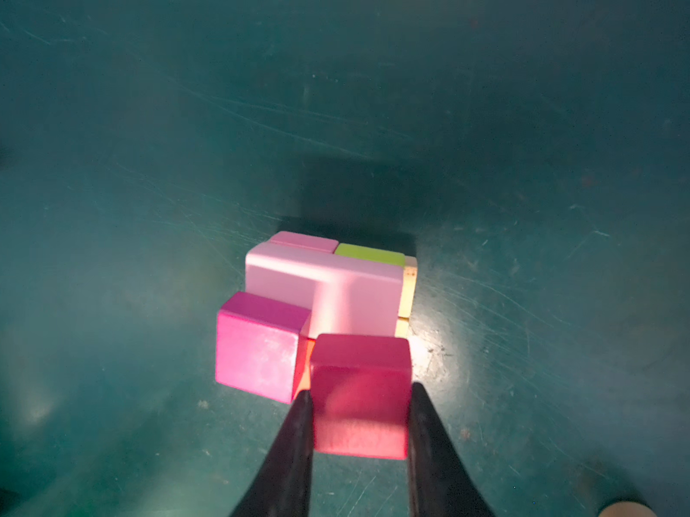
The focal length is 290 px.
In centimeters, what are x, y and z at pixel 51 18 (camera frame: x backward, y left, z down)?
(-14.2, 14.9, -11.4)

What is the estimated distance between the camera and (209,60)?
0.439 ft

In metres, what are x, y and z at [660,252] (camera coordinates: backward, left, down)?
(-0.124, -0.137, -0.003)

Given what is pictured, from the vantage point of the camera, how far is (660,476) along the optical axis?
158 millimetres

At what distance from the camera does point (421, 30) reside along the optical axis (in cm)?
11.4

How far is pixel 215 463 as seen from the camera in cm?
22.0

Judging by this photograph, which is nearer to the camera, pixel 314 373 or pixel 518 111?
pixel 314 373

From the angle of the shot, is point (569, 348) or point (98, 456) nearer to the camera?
point (569, 348)

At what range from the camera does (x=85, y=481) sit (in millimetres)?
257

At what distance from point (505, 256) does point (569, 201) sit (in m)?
0.034

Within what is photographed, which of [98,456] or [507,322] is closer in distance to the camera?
[507,322]

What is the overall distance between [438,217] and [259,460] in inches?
7.67

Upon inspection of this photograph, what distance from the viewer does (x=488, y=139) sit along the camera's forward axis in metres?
0.123

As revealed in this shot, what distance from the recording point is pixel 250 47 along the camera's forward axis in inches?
5.06

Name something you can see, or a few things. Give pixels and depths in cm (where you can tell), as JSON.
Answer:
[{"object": "tan base bars", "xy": [407, 291]}, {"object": "lime-green block", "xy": [369, 255], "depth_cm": 12.4}, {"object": "light pink block", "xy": [326, 287], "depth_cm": 10.8}, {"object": "red square block", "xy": [361, 393], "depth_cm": 8.4}, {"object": "magenta square block", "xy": [259, 345], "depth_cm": 10.4}, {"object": "orange-red bar", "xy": [305, 362]}]

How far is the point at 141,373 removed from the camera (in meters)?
0.206

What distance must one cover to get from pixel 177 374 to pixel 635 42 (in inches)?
11.16

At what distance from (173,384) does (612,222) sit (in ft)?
0.860
